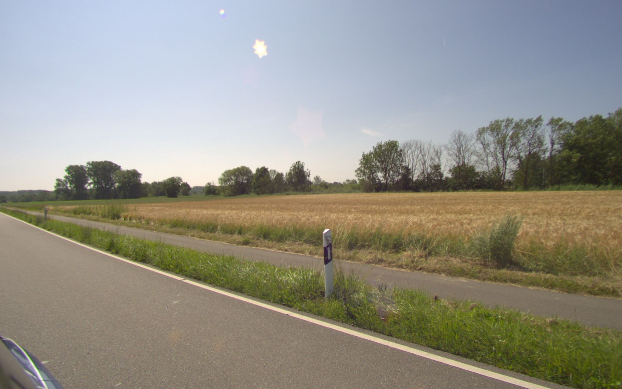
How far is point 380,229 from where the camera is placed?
10976mm

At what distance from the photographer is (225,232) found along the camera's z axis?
48.3 feet

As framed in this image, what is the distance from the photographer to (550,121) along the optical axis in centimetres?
6808

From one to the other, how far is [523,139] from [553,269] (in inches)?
3211

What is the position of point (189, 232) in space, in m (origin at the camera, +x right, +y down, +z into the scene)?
(-5.88, 1.79, 16.39)

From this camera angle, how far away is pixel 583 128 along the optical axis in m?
62.2

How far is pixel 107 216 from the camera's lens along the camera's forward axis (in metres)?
26.7

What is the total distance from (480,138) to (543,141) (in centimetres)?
1115

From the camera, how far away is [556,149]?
226 feet

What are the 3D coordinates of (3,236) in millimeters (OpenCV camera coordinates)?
(-13455, 1799, 14666)

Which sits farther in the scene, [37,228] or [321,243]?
[37,228]

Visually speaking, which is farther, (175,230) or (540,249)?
(175,230)

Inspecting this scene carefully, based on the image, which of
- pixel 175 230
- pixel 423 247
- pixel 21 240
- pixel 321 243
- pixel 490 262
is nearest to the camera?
pixel 490 262

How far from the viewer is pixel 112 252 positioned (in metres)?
9.88

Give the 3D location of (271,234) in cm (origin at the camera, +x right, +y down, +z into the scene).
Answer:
(-152, 150, 1300)

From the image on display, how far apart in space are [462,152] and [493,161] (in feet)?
29.9

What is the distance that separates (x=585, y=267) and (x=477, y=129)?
253ft

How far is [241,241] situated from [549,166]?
244 ft

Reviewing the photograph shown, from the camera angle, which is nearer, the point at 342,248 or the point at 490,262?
the point at 490,262

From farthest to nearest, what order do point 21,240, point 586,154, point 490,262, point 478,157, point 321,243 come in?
1. point 478,157
2. point 586,154
3. point 21,240
4. point 321,243
5. point 490,262

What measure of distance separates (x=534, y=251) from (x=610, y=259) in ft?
4.15

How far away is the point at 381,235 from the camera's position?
10120 mm

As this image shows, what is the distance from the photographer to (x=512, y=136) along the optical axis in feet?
219
